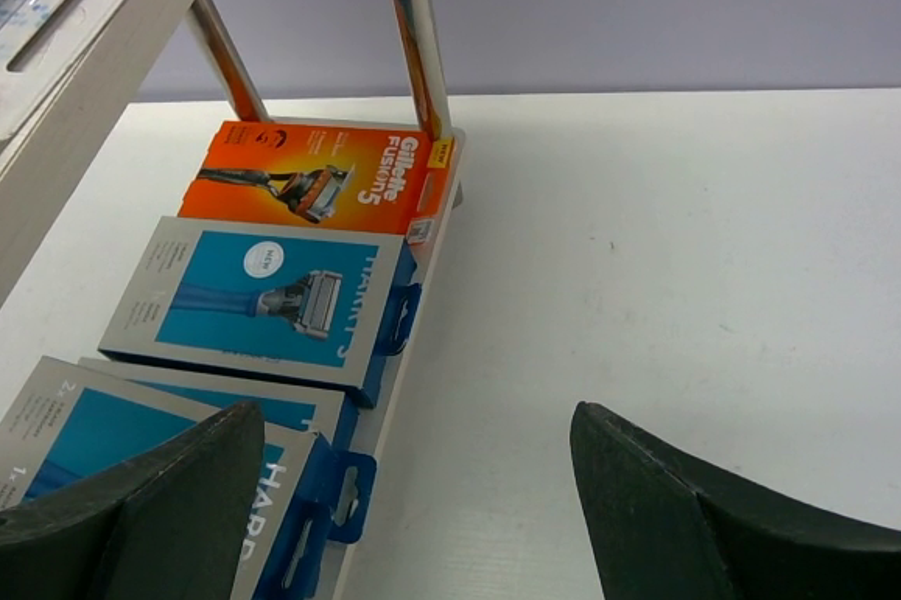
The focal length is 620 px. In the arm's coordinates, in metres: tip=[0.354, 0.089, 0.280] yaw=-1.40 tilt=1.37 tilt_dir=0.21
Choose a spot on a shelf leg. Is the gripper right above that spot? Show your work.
Shelf leg: pixel (204, 17)
Going straight down, the gripper lands at: (494, 561)
Gap right in the picture ~ -0.166 m
Gap up in the picture ~ 0.336 m
Picture right, in the arm's axes = (cos(yaw), sin(yaw)) = (cos(-1.40), sin(-1.40)) = (0.170, -0.985)
Picture up, in the arm's axes = (-sin(yaw), cos(yaw)) = (0.985, 0.170)
Move = gap right * picture right + gap up * picture up = -0.166 * (0.170, -0.985) + 0.336 * (0.985, 0.170) = (0.303, 0.221) m
Goal = tip + move = (0.354, 0.089) + (0.303, 0.221) = (0.657, 0.310) m
Distance to move = sqrt(0.303**2 + 0.221**2) = 0.375 m
Lined up (within 0.02 m)? 0.375 >= 0.02, so no
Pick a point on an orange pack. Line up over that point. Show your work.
Orange pack: pixel (269, 173)
Going straight down, the gripper lands at: (494, 561)
Gap right in the picture ~ -0.147 m
Gap up in the picture ~ 0.270 m
Picture right, in the arm's axes = (cos(yaw), sin(yaw)) = (cos(-1.40), sin(-1.40)) = (0.170, -0.985)
Picture up, in the arm's axes = (-sin(yaw), cos(yaw)) = (0.985, 0.170)
Move = gap right * picture right + gap up * picture up = -0.147 * (0.170, -0.985) + 0.270 * (0.985, 0.170) = (0.241, 0.191) m
Goal = tip + move = (0.354, 0.089) + (0.241, 0.191) = (0.595, 0.280) m
Distance to move = sqrt(0.241**2 + 0.191**2) = 0.308 m
Lined up before the move (within 0.02 m)? 0.308 >= 0.02, so no
